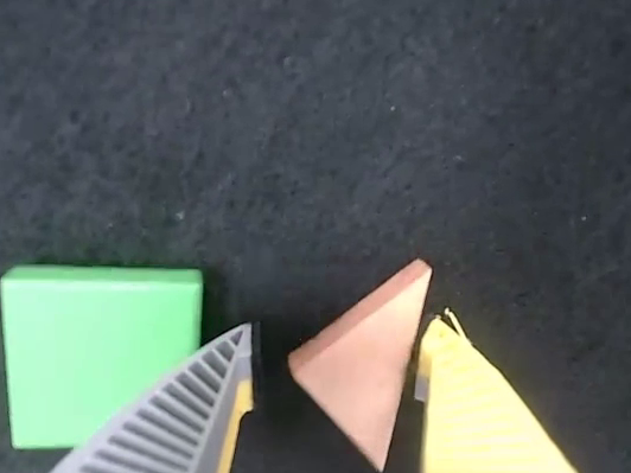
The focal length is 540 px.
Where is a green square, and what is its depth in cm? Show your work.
Pixel: (100, 352)
Opposite edges: (5, 357), (186, 357)
Apparent span = 186 - 5 = 181 px
Actual span ≈ 3.5 cm
Depth = focal length * actual span / apparent span = 540 * 3.5 / 181 = 10.4 cm
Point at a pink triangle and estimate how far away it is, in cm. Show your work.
Pixel: (363, 352)
Opposite edges: (307, 342), (406, 367)
Apparent span = sqrt((406 - 307)^2 + (367 - 342)^2) = 102 px
Actual span ≈ 2.2 cm
Depth = focal length * actual span / apparent span = 540 * 2.2 / 102 = 11.6 cm
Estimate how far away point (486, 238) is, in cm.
11.7
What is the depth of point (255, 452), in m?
0.130
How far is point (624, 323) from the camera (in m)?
0.126
